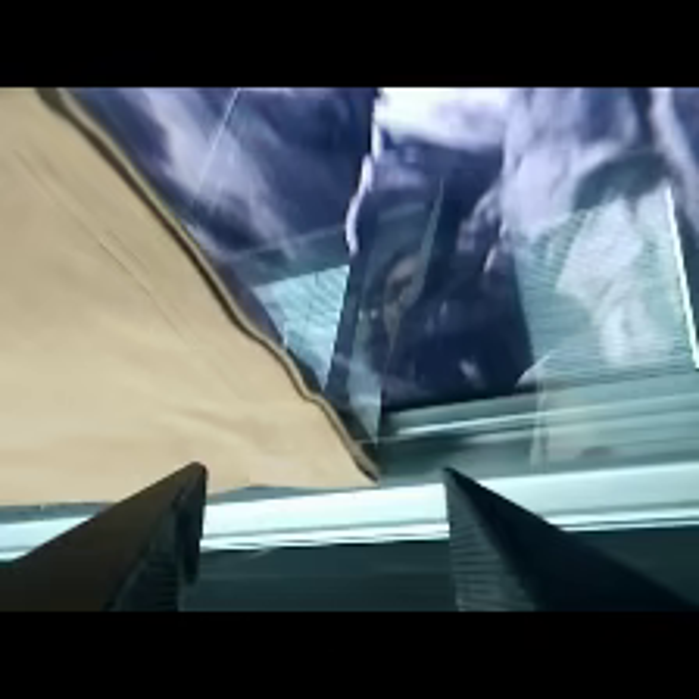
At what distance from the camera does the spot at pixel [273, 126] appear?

173 mm.

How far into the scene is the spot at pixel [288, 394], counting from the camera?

264 mm.

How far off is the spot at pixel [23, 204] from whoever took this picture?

206 mm.

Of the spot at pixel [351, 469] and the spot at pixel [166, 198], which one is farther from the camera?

The spot at pixel [351, 469].

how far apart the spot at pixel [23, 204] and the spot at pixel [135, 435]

124 mm.

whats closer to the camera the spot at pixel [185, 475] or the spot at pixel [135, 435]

The spot at pixel [185, 475].

